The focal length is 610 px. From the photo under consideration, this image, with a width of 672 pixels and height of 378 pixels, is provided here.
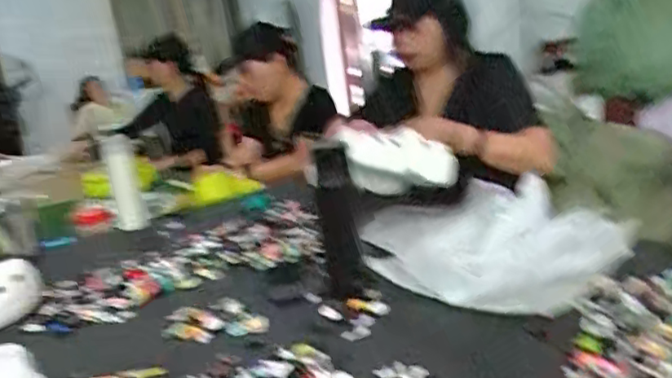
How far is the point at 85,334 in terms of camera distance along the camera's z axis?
939 mm

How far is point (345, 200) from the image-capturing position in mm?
1348

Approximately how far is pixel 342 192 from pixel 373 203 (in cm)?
7.9

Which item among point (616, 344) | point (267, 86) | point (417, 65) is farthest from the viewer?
point (267, 86)

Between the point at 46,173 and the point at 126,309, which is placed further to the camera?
the point at 46,173

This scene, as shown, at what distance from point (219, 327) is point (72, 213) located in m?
1.178

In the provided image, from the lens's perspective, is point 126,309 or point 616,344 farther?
point 126,309

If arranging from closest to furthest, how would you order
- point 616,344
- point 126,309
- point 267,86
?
point 616,344 → point 126,309 → point 267,86

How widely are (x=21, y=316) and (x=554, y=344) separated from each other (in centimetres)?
81.8

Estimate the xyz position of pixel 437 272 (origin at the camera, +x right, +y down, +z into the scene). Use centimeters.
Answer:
(15.8, 13.0, 95.2)

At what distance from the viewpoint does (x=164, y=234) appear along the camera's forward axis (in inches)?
57.34

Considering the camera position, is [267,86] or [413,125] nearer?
[413,125]

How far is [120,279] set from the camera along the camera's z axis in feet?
3.567

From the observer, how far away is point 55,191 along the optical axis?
8.239 ft

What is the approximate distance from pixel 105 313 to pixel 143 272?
5.52 inches

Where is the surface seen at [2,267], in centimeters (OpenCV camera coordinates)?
(-55.9, 13.2, 102.6)

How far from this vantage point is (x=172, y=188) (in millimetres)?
2182

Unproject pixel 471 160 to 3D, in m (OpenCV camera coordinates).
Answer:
(0.284, -0.059, 1.283)

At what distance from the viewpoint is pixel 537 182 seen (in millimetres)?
1018

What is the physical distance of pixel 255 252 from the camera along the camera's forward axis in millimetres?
1216

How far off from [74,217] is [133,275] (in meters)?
0.865

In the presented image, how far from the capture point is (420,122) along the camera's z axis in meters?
1.266

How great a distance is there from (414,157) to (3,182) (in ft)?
6.785
